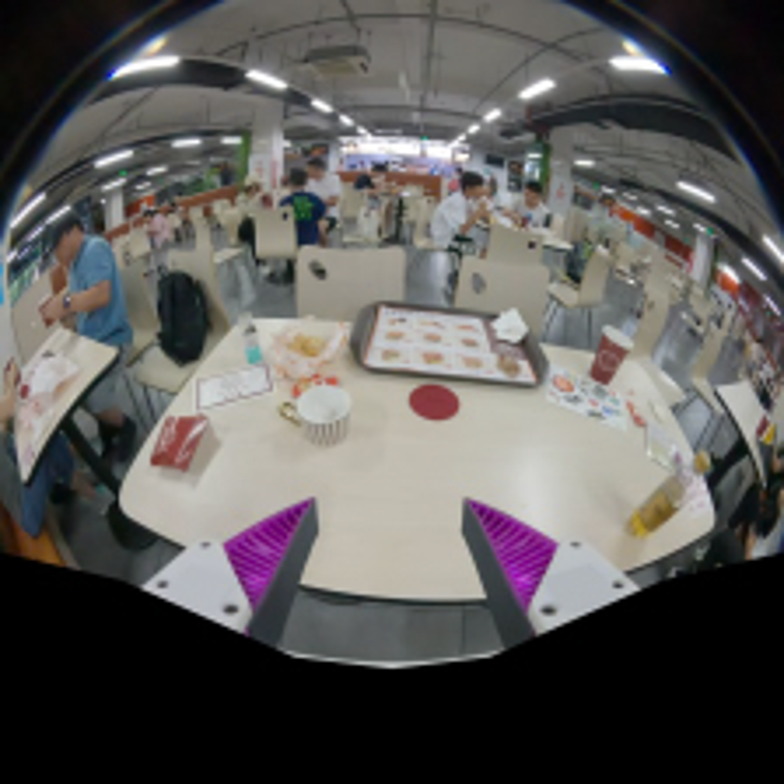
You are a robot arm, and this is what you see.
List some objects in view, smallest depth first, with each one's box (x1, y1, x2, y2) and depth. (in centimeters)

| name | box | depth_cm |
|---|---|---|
| red fry box | [150, 416, 210, 472] | 38.0 |
| red round coaster | [410, 385, 458, 420] | 54.3 |
| red paper cup | [592, 326, 634, 385] | 55.5 |
| brown serving tray | [350, 301, 550, 388] | 66.8 |
| crumpled white napkin | [490, 308, 528, 343] | 72.0 |
| beige chair | [455, 256, 550, 336] | 90.4 |
| beige chair | [298, 245, 406, 322] | 91.4 |
| black backpack | [158, 273, 210, 364] | 99.2 |
| beige chair | [136, 248, 231, 396] | 104.4 |
| beige chair | [486, 224, 542, 266] | 162.5 |
| beige chair | [550, 248, 612, 336] | 174.9 |
| beige chair | [252, 206, 298, 259] | 191.3 |
| beige chair | [343, 206, 382, 245] | 251.5 |

